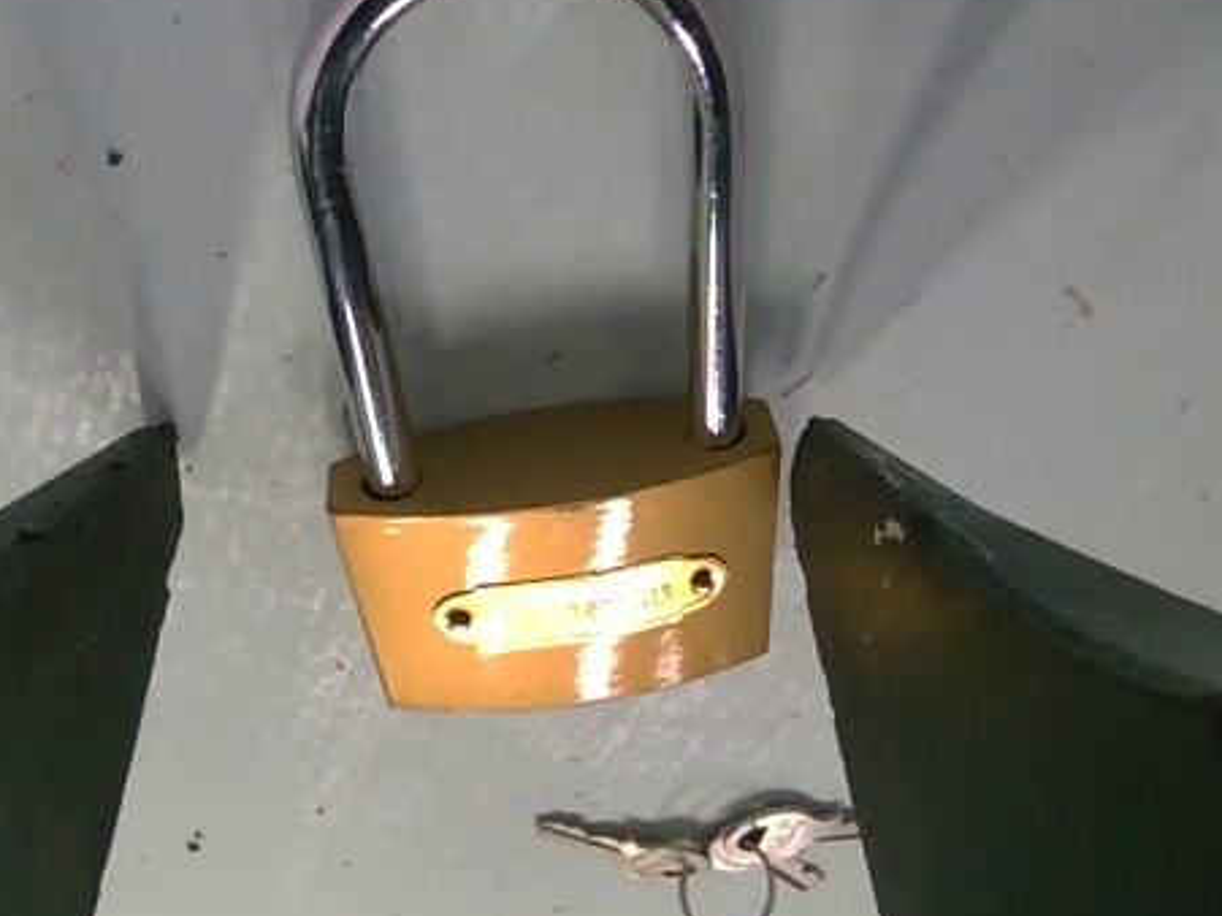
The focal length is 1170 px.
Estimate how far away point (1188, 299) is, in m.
0.150
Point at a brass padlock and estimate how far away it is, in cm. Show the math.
Pixel: (556, 535)
Opposite edges: (332, 322), (731, 284)
Apparent size = √((731 − 332)² + (322 − 284)²) = 401 px
Physical size ≈ 4.6 cm
Depth = focal length × physical size / apparent size = 1170 × 4.6 / 401 = 13.4 cm
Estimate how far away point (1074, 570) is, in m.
0.097
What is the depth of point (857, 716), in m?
0.124
